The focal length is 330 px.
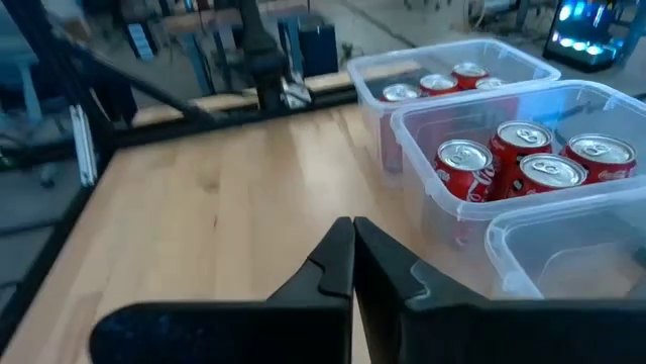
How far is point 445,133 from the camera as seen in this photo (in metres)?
0.414

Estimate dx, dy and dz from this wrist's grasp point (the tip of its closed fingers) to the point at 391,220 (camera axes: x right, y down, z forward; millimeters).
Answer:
(84, 34, 347)

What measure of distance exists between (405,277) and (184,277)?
41.4cm

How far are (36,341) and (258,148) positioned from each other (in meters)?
0.418

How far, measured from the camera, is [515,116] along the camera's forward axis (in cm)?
40.1

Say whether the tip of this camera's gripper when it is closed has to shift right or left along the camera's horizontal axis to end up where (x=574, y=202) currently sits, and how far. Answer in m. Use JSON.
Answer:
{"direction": "right", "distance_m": 0.194}

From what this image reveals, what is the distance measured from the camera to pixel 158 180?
0.592 meters

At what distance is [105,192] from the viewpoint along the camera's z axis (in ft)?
1.899

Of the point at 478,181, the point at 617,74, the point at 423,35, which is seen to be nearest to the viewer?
the point at 478,181

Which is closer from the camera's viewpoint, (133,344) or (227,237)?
(133,344)

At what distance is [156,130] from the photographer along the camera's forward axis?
2.362ft

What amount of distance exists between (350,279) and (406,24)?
14.732 feet

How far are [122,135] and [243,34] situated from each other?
352 mm

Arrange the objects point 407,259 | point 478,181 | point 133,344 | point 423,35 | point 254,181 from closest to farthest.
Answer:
point 133,344
point 407,259
point 478,181
point 254,181
point 423,35

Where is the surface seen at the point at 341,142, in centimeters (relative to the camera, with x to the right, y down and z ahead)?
(3.5, -7.8, 62.8)

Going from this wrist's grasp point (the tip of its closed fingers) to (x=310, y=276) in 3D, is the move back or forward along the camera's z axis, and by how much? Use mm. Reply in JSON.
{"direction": "back", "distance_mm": 42}

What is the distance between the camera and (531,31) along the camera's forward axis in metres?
3.707

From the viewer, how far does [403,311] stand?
0.204ft

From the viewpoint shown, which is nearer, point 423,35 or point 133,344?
point 133,344

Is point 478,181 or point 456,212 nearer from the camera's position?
point 456,212

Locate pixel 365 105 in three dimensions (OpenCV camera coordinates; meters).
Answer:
(0.063, -0.115, 0.486)

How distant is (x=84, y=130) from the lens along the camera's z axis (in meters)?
0.631

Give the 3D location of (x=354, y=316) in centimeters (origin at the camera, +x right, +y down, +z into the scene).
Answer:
(3.4, 14.5, 35.3)

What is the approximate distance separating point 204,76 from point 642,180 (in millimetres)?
2834

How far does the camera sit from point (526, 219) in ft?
0.845

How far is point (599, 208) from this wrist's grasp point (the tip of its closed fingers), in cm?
25.8

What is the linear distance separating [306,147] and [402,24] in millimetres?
3985
